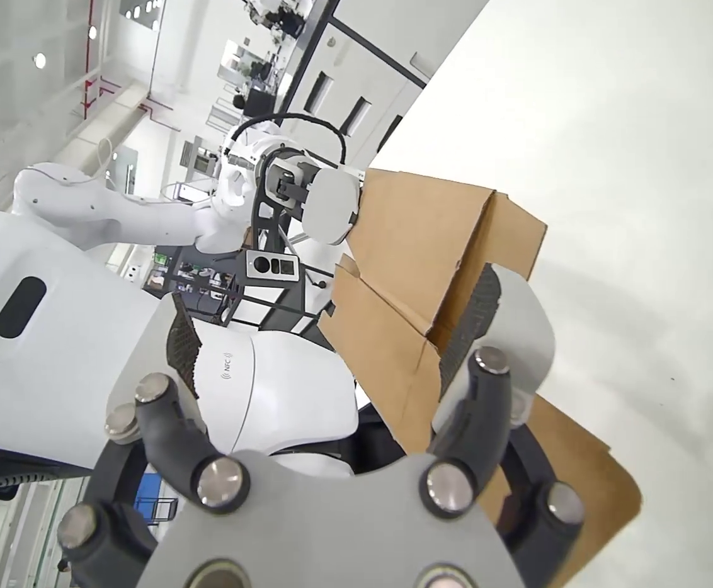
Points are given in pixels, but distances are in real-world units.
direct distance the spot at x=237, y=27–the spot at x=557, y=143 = 6.258 meters
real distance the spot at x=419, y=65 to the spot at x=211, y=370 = 0.887 meters
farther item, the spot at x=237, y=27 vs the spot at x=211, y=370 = The spot at x=237, y=27
